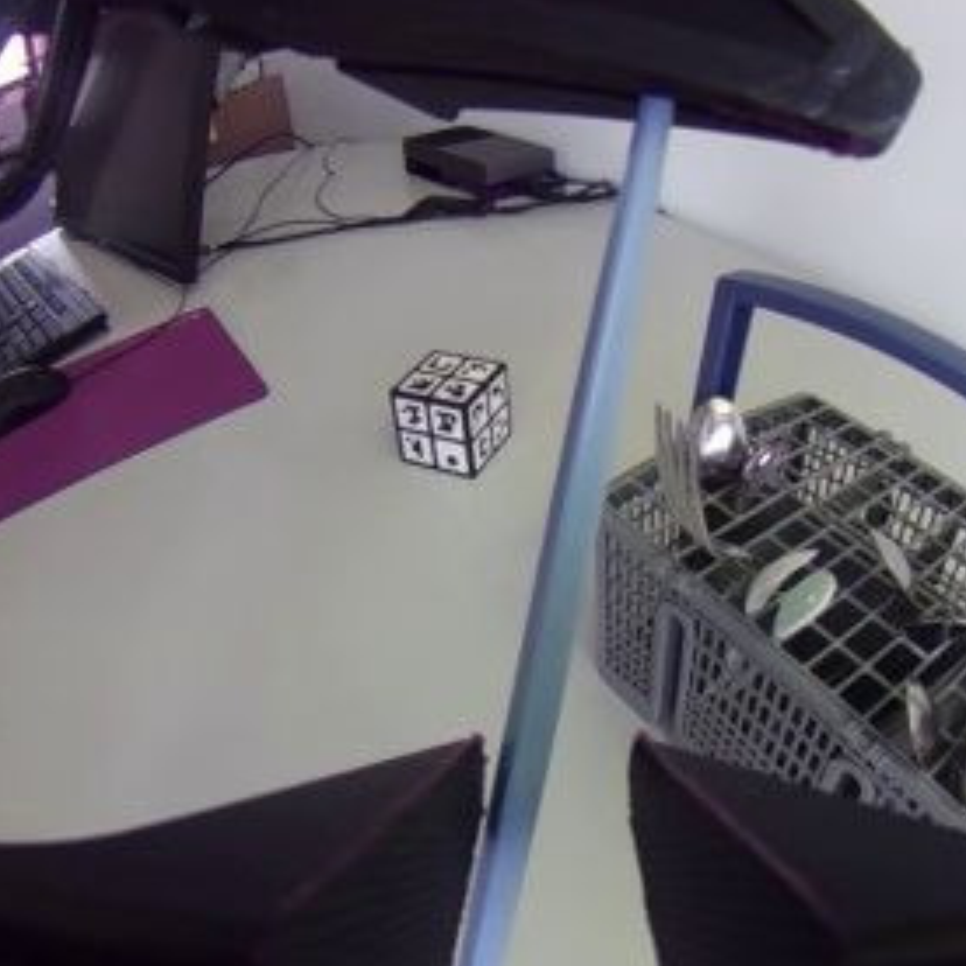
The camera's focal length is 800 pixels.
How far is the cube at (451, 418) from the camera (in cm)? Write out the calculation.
Physical span ≈ 8.3 cm
Edges: (451, 355), (451, 474)
Span in pixels = 474 - 355 = 119 px
Distance from the camera = focal length * physical span / span in pixels = 800 * 8.3 / 119 = 55.8 cm
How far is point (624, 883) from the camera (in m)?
0.334
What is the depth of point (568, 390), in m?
0.629
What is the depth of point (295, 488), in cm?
54.7
